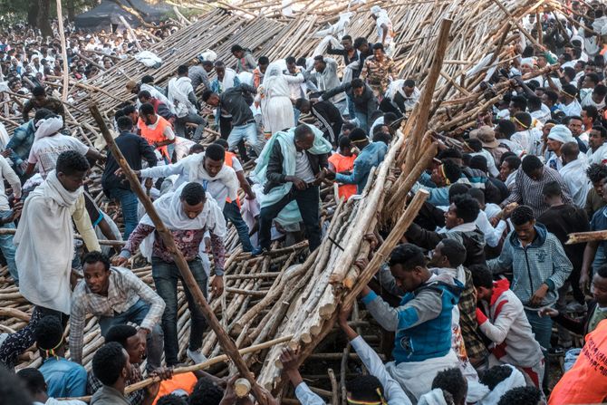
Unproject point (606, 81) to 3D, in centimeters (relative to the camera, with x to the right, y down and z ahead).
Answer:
(537, -215, 1204)

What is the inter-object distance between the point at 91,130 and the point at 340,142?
517 centimetres

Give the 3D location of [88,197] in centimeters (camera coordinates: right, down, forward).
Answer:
(-203, -5, 640)

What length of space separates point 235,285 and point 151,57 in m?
9.22

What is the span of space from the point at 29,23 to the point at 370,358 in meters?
31.0

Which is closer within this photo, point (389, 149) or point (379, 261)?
point (379, 261)

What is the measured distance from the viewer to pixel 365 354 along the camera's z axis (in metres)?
3.91

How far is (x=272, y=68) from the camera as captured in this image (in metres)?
10.4

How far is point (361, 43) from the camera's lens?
11.5 meters

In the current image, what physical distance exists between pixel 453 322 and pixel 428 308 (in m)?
0.45

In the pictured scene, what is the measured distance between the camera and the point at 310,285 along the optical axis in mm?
4781

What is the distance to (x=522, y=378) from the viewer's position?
3.83m

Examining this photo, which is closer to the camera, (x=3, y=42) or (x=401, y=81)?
(x=401, y=81)

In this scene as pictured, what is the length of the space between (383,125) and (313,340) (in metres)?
4.87

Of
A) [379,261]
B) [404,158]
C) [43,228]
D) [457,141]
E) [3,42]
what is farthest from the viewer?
[3,42]

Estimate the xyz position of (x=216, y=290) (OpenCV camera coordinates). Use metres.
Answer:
(-0.65, 0.66, 5.10)

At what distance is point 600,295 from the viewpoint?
13.6 feet

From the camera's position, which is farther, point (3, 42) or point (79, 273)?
point (3, 42)

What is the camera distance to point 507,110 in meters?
9.88

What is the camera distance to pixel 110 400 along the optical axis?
10.7 ft

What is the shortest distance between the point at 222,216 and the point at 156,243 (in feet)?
1.74

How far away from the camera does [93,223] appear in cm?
670

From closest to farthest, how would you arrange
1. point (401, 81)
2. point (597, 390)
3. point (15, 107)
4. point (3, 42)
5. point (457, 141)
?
1. point (597, 390)
2. point (457, 141)
3. point (401, 81)
4. point (15, 107)
5. point (3, 42)
